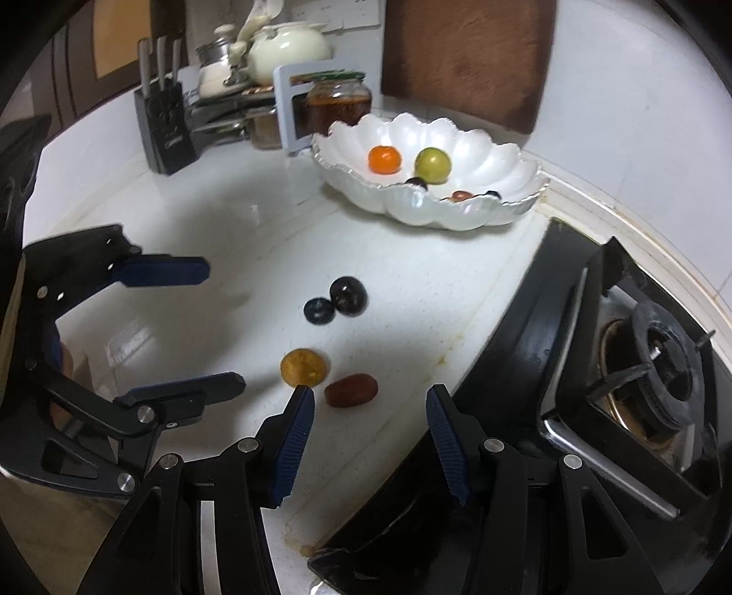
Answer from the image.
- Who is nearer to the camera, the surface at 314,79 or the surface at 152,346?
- Going with the surface at 152,346.
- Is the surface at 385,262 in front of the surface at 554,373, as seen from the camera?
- no
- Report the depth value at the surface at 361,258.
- 25.2 cm from the camera.
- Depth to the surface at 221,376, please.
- Close to 10.6 cm.
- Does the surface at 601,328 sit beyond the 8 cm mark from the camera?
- yes
